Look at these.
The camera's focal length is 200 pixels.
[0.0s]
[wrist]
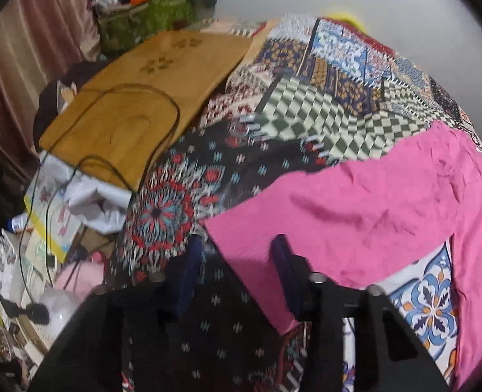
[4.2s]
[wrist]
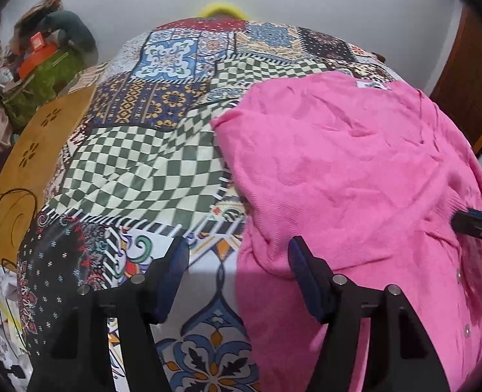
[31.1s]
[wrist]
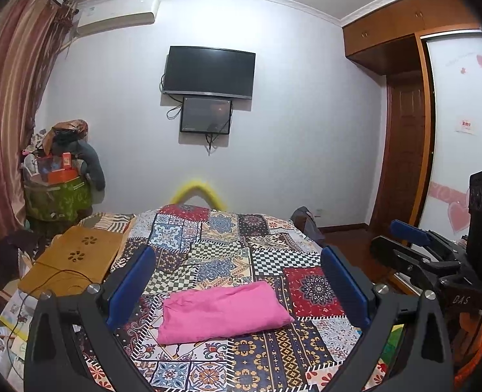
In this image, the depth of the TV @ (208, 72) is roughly 134.6 centimetres.
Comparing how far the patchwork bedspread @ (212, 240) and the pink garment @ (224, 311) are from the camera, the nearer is the pink garment.
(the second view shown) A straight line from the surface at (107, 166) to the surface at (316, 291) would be 26.9 centimetres long.
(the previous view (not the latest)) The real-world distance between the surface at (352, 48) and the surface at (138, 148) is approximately 58.6 centimetres.
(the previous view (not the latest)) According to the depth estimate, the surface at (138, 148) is 24.9 centimetres from the camera.
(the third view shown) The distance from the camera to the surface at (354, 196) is 210.7 centimetres.
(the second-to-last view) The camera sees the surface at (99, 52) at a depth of 81.3 centimetres.
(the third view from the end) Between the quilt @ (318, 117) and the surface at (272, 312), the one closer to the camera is the surface at (272, 312).
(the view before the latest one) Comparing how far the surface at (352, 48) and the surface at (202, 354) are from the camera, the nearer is the surface at (202, 354).
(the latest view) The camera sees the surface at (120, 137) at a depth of 139.6 centimetres.
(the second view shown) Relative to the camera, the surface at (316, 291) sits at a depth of 7.2 centimetres.
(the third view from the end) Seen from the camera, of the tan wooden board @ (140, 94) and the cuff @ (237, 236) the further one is the tan wooden board.
